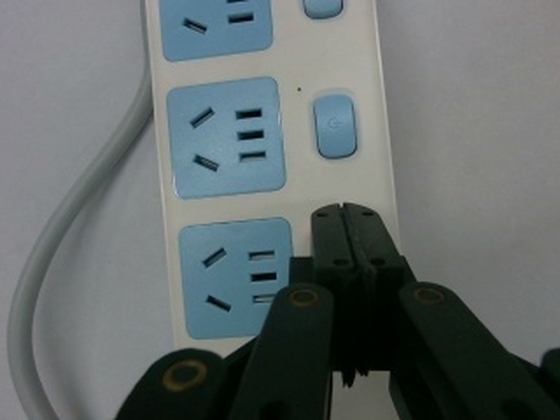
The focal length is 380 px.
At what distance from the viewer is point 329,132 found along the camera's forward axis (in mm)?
112

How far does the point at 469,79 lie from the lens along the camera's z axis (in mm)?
134

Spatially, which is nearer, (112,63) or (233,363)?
(233,363)

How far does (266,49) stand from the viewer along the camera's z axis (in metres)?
0.116

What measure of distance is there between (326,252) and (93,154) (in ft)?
0.382

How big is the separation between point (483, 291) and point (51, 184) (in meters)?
0.170

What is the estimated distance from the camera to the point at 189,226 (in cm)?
11.8

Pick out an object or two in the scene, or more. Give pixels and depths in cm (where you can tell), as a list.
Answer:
- strip (268, 158): 11.5 cm
- cord (49, 240)

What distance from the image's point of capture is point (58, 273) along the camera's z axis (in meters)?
0.157

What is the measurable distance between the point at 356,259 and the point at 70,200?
0.388 ft

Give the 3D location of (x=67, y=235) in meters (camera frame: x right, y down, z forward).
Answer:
(-0.083, 0.010, 0.156)

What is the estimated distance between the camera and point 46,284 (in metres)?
0.157

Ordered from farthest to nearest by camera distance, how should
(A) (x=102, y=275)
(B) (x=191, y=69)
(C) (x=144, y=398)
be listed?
(A) (x=102, y=275) > (B) (x=191, y=69) > (C) (x=144, y=398)

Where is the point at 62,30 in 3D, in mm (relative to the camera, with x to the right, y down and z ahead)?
(-87, -72, 159)

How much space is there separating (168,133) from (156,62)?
2.3 centimetres

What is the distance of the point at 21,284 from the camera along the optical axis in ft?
0.471

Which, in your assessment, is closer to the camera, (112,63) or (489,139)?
(489,139)

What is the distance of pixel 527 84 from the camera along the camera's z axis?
13.0 centimetres
